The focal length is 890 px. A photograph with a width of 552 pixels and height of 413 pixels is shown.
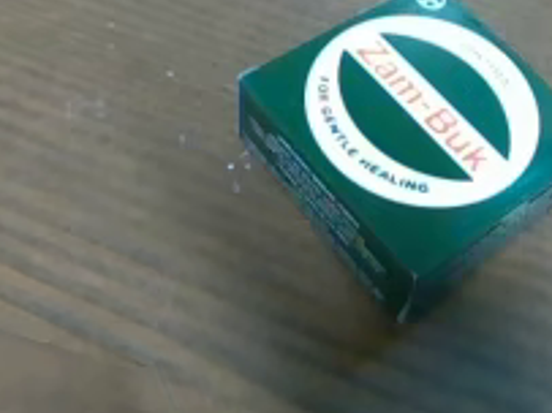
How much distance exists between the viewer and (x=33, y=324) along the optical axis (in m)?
0.20

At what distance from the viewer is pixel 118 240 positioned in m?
0.21

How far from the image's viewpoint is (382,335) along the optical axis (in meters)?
0.20

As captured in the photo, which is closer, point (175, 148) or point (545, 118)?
point (545, 118)

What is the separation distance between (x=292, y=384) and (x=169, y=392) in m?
0.03

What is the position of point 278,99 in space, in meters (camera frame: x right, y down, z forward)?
(0.001, -0.025, 0.207)

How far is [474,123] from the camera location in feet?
0.68

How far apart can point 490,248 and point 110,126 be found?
0.10 metres

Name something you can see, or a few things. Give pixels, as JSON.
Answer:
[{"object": "white ring", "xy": [411, 137]}]

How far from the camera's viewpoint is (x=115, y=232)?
0.705 ft

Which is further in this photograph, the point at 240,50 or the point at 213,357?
the point at 240,50

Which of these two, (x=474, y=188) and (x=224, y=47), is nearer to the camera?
(x=474, y=188)

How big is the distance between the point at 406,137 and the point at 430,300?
0.125ft

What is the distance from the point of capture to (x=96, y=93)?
0.772ft

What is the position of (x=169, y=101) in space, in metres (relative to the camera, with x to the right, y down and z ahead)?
(-0.027, -0.027, 0.235)

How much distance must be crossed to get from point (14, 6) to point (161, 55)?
4.4 cm

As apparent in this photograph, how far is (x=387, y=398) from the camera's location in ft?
0.65

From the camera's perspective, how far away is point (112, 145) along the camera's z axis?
0.23 m
